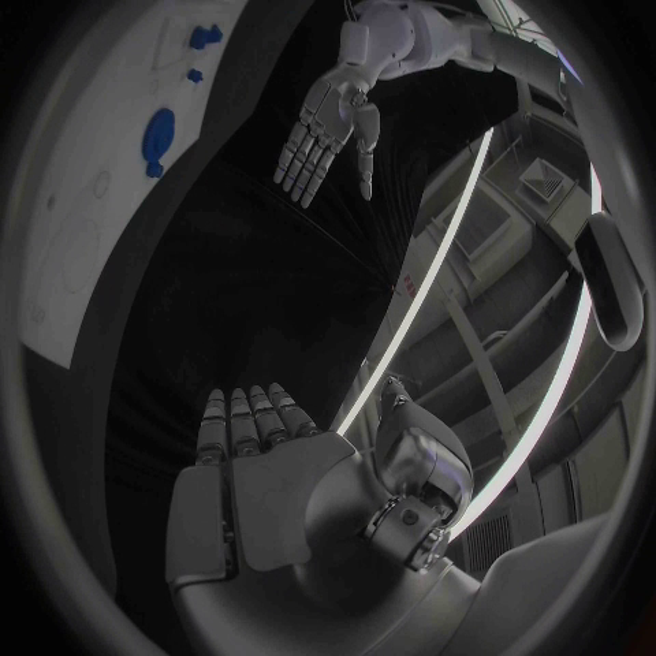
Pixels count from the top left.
If I'm looking through this camera, how far away is point (x=392, y=246)? Answer in metres. Number only. 1.32
what depth is point (x=398, y=198) at
Answer in metres. Number only. 1.18
Say the depth of point (x=397, y=238). Answer in metres. Number only. 1.32
